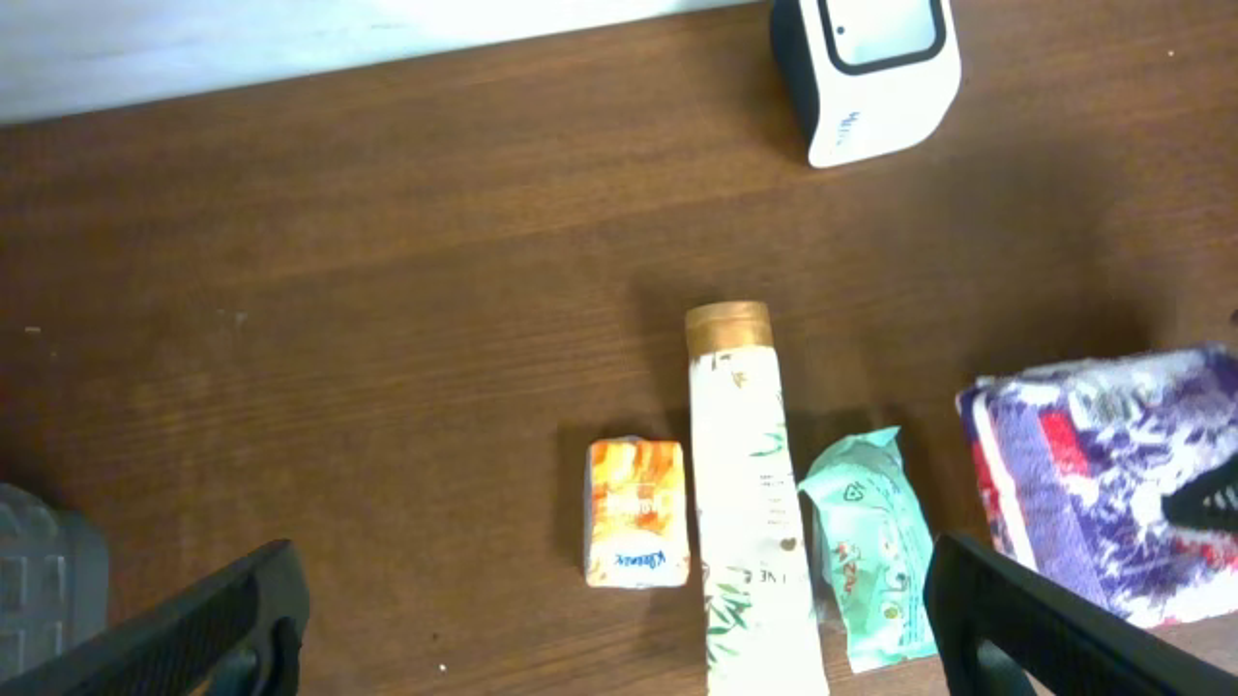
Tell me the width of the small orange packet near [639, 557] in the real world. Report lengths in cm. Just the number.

5.2

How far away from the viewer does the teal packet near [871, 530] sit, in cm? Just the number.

31.3

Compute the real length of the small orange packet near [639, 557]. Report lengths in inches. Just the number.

3.0

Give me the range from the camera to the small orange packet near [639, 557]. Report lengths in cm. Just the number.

33.3

